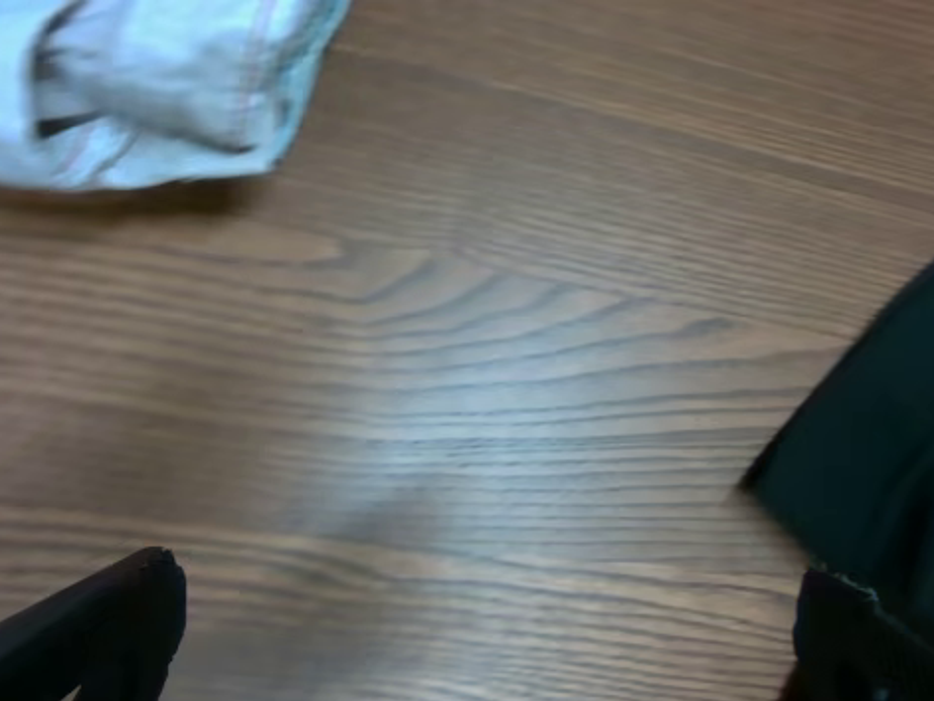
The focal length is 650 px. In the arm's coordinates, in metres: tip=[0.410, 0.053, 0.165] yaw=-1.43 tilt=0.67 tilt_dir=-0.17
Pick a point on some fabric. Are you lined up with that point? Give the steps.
Fabric: at (64, 96)
Where the gripper would land, going straight down: (391, 511)
Offset right in the picture ≈ -0.102 m
Offset up in the picture ≈ 0.116 m
Picture right, in the arm's axes = (cos(yaw), sin(yaw)) = (cos(-1.43), sin(-1.43)) = (0.140, -0.990)
Picture up, in the arm's axes = (-sin(yaw), cos(yaw)) = (0.990, 0.140)
Move = offset right * picture right + offset up * picture up = -0.102 * (0.140, -0.990) + 0.116 * (0.990, 0.140) = (0.101, 0.117) m
Goal = tip + move = (0.410, 0.053) + (0.101, 0.117) = (0.511, 0.170) m
Length of the move = sqrt(0.101^2 + 0.117^2) = 0.155 m
Lined up (within 0.02 m)? 0.155 >= 0.02, so no
